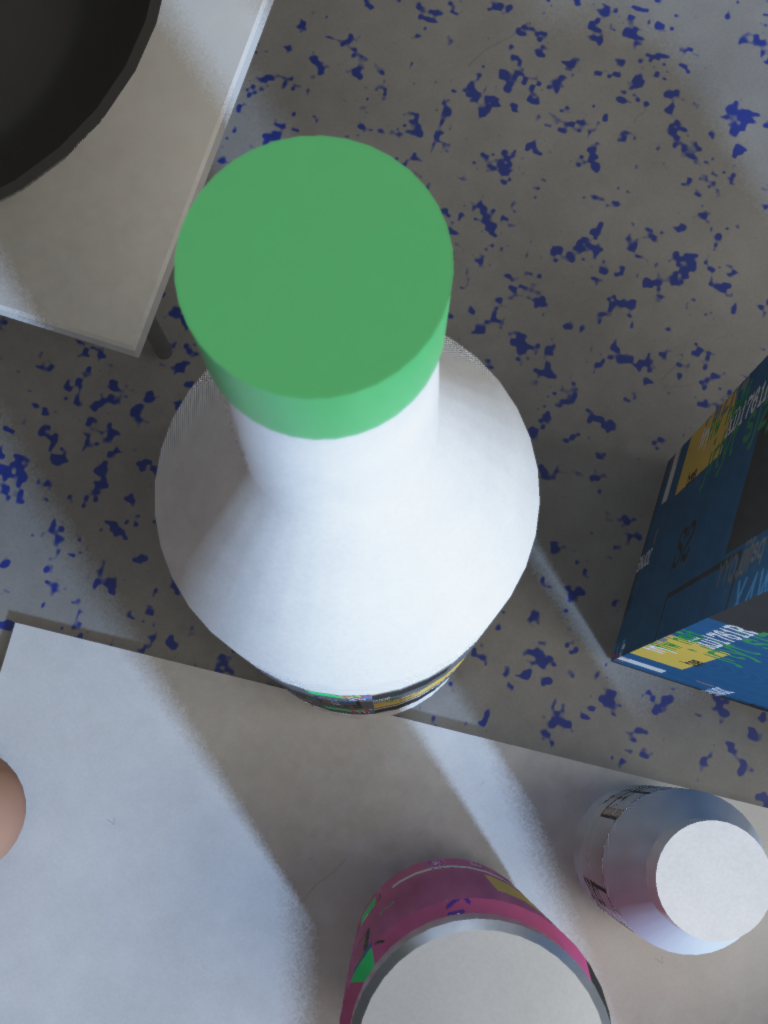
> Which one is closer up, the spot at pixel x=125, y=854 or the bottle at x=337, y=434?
the bottle at x=337, y=434
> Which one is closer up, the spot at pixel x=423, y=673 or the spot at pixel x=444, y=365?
the spot at pixel x=444, y=365
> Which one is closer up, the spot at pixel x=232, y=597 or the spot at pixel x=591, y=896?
the spot at pixel x=232, y=597
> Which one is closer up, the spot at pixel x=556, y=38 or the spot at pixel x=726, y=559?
the spot at pixel x=726, y=559
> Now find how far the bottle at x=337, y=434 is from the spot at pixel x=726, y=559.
0.176 m
